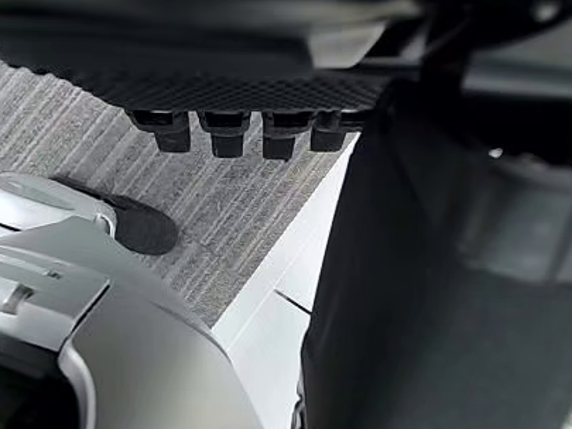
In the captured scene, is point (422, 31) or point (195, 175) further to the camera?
point (195, 175)

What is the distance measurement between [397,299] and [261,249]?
24.86 inches

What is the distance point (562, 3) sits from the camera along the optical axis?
0.169 feet

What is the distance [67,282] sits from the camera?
3.98 inches

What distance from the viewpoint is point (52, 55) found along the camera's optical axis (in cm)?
5.8

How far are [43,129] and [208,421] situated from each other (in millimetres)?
585

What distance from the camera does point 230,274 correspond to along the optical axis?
66.8cm

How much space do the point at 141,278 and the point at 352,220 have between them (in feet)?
0.27

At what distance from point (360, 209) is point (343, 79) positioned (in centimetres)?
2.0

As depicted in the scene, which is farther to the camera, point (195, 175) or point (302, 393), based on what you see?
point (195, 175)

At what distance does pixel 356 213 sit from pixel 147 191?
1.914 feet

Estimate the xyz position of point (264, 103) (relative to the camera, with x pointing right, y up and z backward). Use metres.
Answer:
(-0.004, 0.022, -0.082)

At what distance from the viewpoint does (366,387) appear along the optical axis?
0.06m

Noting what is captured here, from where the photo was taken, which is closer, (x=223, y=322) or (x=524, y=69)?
(x=524, y=69)

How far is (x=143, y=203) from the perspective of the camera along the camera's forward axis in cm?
60.6

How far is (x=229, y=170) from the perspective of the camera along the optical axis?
65.0 cm

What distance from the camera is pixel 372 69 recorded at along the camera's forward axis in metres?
0.06

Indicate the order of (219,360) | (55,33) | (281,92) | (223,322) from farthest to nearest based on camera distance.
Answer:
(223,322)
(219,360)
(281,92)
(55,33)

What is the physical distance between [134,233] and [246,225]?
0.17 meters

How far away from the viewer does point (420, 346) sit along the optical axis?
55 mm

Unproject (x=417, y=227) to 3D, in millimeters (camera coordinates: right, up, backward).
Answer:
(16, -2, -53)

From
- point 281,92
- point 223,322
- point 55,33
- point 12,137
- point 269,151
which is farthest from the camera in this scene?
point 223,322

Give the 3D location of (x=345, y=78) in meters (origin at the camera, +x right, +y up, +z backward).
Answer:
(0.009, 0.021, -0.066)
